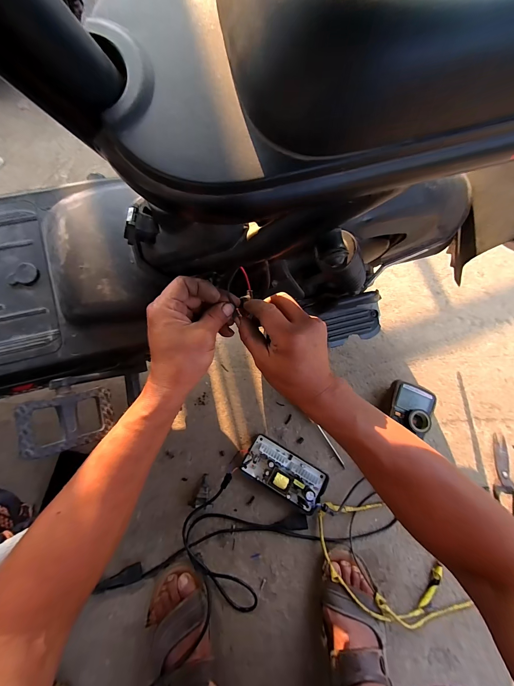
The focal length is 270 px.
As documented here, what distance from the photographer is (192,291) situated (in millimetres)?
302

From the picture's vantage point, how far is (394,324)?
0.679 m

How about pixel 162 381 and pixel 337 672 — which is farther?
pixel 337 672

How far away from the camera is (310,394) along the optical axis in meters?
0.305

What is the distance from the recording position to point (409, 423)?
548 mm

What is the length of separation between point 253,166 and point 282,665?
2.392 ft

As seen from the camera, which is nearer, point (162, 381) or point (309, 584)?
point (162, 381)

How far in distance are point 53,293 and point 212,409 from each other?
36.3 cm

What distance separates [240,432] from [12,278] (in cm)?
45.6

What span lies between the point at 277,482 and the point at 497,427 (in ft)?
1.675

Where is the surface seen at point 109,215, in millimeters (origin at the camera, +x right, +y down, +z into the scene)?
(-173, -149, 319)

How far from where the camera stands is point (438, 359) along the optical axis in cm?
65.3

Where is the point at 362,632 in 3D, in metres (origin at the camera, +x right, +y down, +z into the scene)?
(0.174, 0.478, 0.451)

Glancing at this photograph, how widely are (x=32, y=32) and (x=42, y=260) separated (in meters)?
0.292

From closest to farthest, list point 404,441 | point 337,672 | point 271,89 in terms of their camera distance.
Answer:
1. point 271,89
2. point 404,441
3. point 337,672

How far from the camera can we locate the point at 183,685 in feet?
1.331

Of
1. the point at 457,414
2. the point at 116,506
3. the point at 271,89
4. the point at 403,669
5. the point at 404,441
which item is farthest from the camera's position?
the point at 457,414

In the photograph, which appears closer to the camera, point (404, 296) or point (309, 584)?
point (309, 584)

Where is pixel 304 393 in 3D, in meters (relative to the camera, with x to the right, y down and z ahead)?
(0.053, 0.057, 0.305)

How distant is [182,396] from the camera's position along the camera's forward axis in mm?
288

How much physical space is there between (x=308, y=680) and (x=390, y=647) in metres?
0.154

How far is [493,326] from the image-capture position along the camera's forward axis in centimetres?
67.3

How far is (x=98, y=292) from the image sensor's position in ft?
1.025
